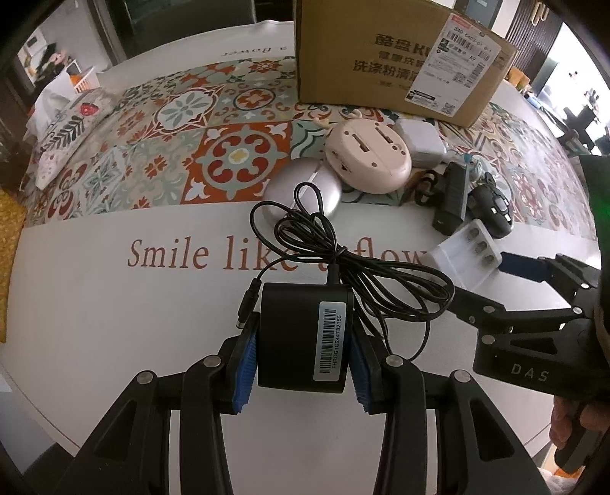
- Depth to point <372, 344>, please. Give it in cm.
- 8.8 cm
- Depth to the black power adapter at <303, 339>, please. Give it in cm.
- 9.7 cm
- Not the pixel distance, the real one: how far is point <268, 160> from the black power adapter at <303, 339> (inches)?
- 6.2 in
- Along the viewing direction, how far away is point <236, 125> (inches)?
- 8.2 in
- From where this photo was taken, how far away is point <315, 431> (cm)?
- 12.7 cm
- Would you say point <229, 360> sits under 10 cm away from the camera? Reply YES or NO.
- YES
